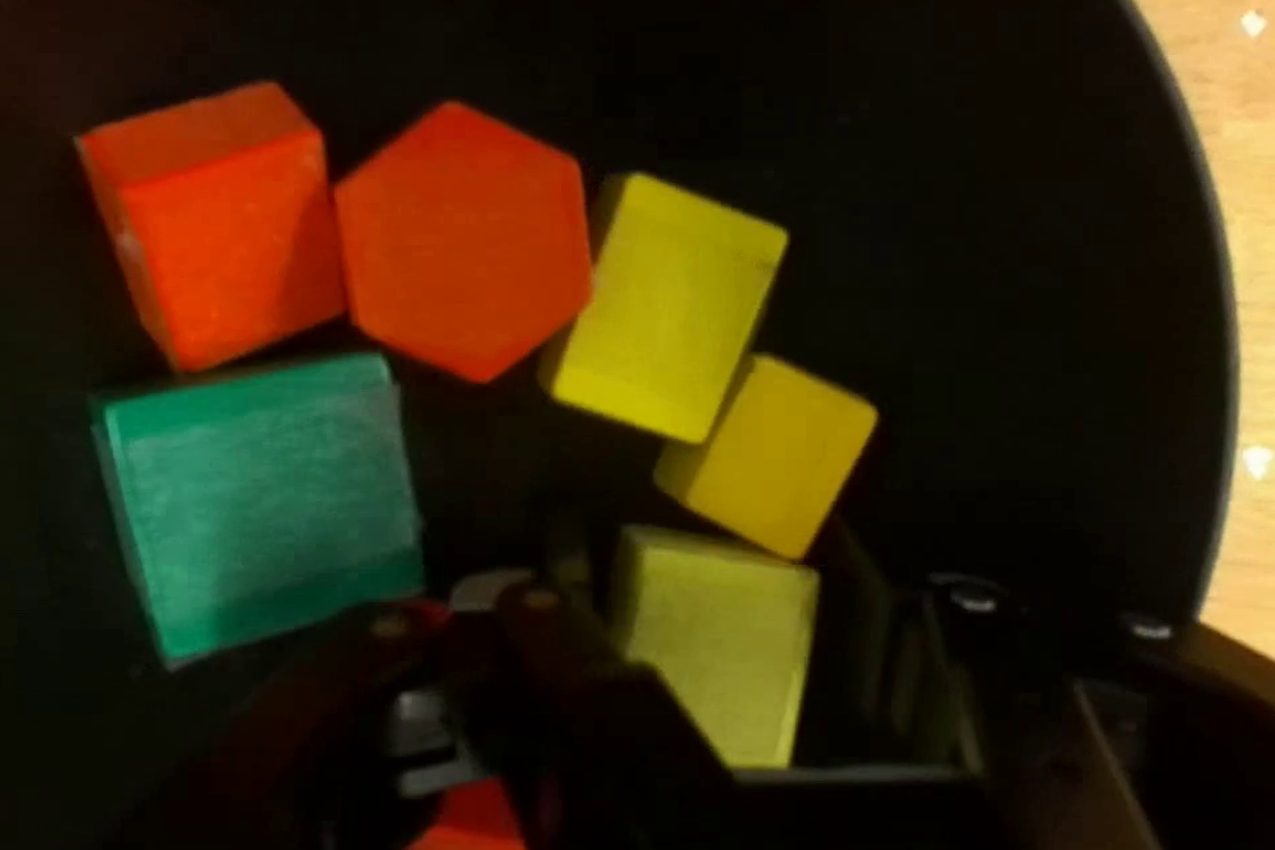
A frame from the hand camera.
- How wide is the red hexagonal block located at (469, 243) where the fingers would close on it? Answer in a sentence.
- From the image, the width of the red hexagonal block located at (469, 243) is estimated at 3.7 centimeters.
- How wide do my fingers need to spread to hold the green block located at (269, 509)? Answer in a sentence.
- The estimated width of the green block located at (269, 509) is 4.1 centimeters.
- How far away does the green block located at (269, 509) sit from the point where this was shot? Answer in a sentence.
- The depth at the green block located at (269, 509) is 13.9 centimeters.
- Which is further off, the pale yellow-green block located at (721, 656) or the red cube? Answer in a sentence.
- Measured from the camera, the farther of the pale yellow-green block located at (721, 656) and the red cube is the pale yellow-green block.
